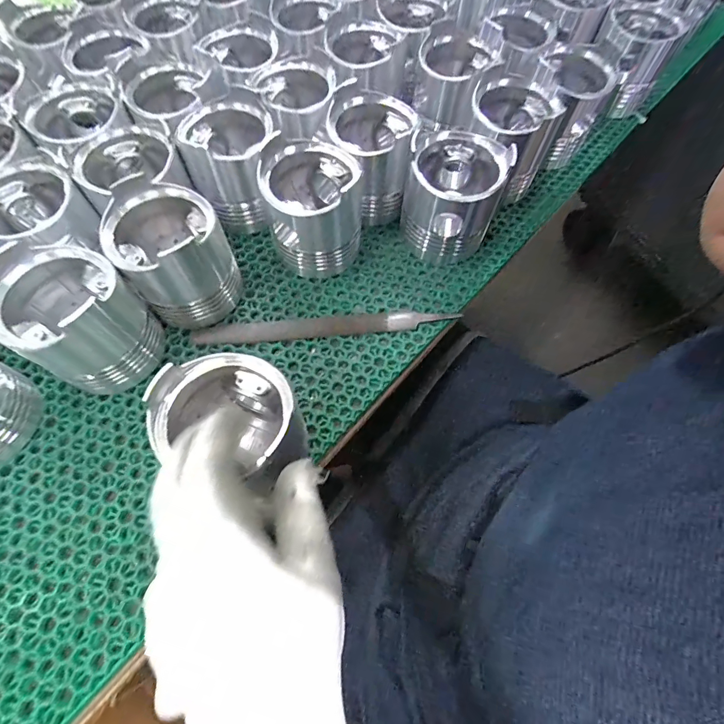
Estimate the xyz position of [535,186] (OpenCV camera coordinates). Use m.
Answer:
(0.193, -0.195, 0.446)

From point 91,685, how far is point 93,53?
552 millimetres

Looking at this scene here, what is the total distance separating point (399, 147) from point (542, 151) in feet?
0.46

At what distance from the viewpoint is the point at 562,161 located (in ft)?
1.46

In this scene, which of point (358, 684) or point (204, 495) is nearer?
point (204, 495)

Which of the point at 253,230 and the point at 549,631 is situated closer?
the point at 549,631

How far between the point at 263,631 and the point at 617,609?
0.469 ft

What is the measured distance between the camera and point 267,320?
1.195 ft

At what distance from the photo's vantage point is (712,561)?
150mm

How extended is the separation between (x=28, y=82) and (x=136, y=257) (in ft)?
0.85

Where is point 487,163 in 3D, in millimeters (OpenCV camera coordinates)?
(114, -181, 363)

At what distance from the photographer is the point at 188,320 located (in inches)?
13.84

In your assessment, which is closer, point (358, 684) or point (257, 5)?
point (358, 684)

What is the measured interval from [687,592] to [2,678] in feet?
1.23

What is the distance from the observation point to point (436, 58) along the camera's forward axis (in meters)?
0.44

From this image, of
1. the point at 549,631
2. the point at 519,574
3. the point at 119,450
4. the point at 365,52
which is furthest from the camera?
the point at 365,52

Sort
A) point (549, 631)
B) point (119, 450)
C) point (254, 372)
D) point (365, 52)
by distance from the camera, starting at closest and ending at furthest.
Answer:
point (549, 631), point (254, 372), point (119, 450), point (365, 52)

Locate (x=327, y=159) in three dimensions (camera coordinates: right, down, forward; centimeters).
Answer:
(-3.0, -17.6, 34.7)

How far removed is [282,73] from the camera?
15.47 inches

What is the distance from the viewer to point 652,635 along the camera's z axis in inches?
5.77

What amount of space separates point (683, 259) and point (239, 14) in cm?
72.4

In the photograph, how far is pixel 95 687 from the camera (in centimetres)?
24.7

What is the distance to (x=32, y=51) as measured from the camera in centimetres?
40.9
